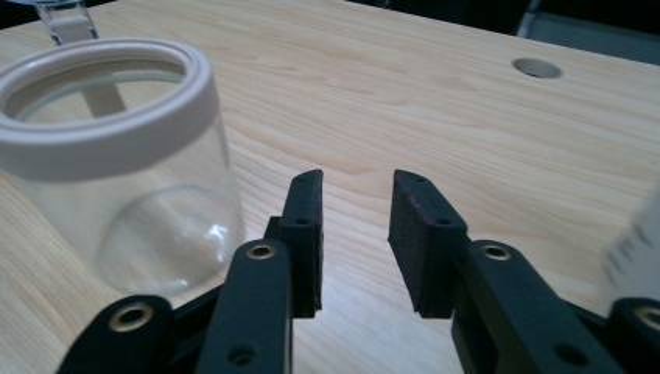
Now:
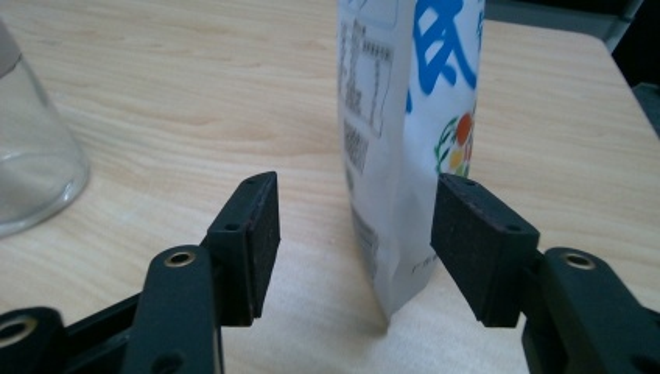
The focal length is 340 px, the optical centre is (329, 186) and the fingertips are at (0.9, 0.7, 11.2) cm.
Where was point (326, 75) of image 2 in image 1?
[482, 124]
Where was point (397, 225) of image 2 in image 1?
out of view
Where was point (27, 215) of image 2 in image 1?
[187, 272]
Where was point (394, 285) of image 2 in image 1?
out of view
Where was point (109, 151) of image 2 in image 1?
[257, 196]
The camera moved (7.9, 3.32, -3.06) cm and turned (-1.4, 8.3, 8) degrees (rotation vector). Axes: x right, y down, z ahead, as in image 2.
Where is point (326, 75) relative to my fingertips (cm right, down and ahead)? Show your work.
In image 1: (482, 124)
Lens distortion: small
With the camera's turn undone = (482, 124) rotated by (1.4, -8.3, -8) degrees = (417, 102)
Parallax in x = 417 - 326 = 91 px
Pixels from centre = 417 - 329 = 88 px
Depth = (focal length * move right - pixels from centre * move ahead) / parallax = (340 * 7.9 - 88 * (-3.06)) / 91 = (2686 - (-269.28)) / 91 = 2955.28 / 91 = 32.5 cm
Right of the camera = (x - centre x) * depth / focal length = (326 - 329) * 32.5 / 340 = -0.3 cm
Down from the camera = (y - centre y) * depth / focal length = (75 - 186) * 32.5 / 340 = -10.6 cm
Offset = (right, down, depth) - fingertips = (-0.3, -10.6, 32.5) - (0.9, 0.7, 11.2) = (-1.2, -11.3, 21.3) cm
Is that point where the fingertips would close? no
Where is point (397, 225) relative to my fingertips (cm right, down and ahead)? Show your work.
In image 1: out of view, so can't triangulate
Estimated depth: about 12.1 cm
Right of the camera = (x - centre x) * depth / focal length = (397 - 329) * 12.1 / 340 = 2.4 cm
Down from the camera = (y - centre y) * depth / focal length = (225 - 186) * 12.1 / 340 = 1.4 cm
Offset = (right, down, depth) - fingertips = (2.4, 1.4, 12.1) - (0.9, 0.7, 11.2) = (1.5, 0.7, 0.9) cm
Is that point where the fingertips would close? maybe
